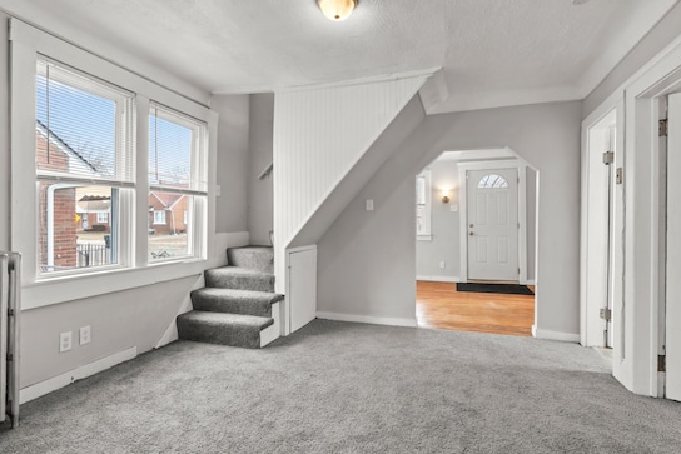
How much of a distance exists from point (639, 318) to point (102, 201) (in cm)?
367

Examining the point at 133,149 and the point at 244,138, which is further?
the point at 244,138

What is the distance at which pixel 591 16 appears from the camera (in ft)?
7.45

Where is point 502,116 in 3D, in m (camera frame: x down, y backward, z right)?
(-1.05, -3.64, 1.55)

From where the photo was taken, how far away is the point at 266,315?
133 inches

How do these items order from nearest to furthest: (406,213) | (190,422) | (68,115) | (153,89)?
(190,422) < (68,115) < (153,89) < (406,213)

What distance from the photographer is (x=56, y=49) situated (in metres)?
2.30

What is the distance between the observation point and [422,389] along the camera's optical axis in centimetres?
245

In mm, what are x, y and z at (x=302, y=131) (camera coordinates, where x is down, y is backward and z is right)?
(-856, -3412, -344)

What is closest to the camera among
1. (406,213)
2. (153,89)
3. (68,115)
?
(68,115)

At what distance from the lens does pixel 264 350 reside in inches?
123

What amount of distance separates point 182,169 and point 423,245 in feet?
16.1

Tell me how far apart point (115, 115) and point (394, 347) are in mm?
2860

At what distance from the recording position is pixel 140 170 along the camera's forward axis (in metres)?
2.95

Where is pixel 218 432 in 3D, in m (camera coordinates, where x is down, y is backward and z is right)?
(1.04, -1.94, -0.62)

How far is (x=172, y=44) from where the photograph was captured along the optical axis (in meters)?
2.65

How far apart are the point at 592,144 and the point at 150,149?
3.69 m

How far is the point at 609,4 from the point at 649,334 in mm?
1953

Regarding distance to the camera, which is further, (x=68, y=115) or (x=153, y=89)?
(x=153, y=89)

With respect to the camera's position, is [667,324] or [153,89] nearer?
[667,324]

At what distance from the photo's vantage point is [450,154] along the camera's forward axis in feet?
22.5

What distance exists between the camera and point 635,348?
7.84 feet

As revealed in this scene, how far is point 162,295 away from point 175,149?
128 cm
